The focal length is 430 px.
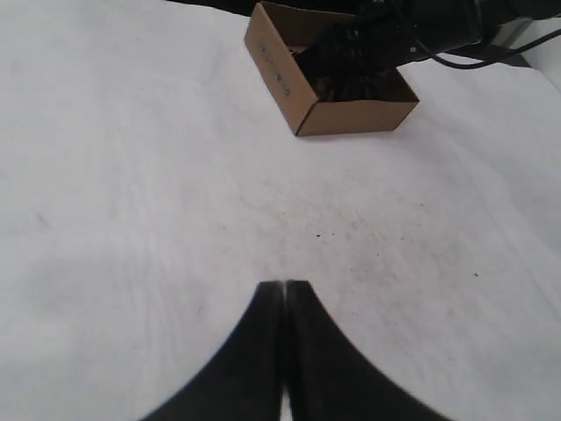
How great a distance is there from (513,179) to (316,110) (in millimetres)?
303

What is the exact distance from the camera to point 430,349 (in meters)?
0.353

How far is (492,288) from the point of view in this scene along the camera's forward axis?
424mm

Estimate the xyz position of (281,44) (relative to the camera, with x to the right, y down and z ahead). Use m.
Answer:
(0.001, -0.151, 0.444)

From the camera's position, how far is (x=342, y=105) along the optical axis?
1.430 ft

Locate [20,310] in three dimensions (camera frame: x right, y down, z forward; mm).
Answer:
(-154, 70, 258)

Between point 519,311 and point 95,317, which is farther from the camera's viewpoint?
point 519,311

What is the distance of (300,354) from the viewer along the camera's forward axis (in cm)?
8.2

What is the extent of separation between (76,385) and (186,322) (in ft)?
0.235

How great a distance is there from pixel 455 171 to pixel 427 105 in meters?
0.116

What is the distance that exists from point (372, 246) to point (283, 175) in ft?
0.346

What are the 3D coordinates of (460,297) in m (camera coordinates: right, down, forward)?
(0.165, 0.097, 0.401)

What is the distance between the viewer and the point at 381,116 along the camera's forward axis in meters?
0.484

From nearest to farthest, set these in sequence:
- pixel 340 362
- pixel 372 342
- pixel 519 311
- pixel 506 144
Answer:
pixel 340 362, pixel 372 342, pixel 519 311, pixel 506 144

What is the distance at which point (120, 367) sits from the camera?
26.0 cm

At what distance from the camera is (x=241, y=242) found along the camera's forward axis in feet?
1.129

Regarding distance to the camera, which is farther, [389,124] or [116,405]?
[389,124]

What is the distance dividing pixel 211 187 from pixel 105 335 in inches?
5.63

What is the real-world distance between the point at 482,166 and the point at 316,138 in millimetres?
236

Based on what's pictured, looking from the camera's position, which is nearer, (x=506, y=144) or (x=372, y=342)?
(x=372, y=342)

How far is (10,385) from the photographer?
0.235 metres

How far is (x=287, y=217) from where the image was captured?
379mm

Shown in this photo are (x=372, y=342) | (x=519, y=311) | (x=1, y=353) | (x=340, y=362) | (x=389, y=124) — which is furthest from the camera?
(x=389, y=124)
